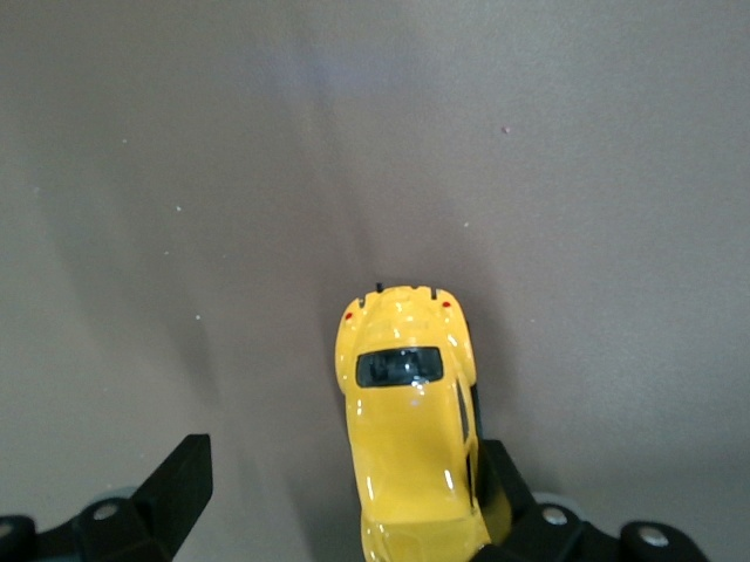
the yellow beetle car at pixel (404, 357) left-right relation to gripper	right
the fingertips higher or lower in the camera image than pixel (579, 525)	higher
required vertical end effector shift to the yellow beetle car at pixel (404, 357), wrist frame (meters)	up by 0.04
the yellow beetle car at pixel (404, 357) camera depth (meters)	0.14
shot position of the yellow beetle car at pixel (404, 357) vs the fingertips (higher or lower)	higher
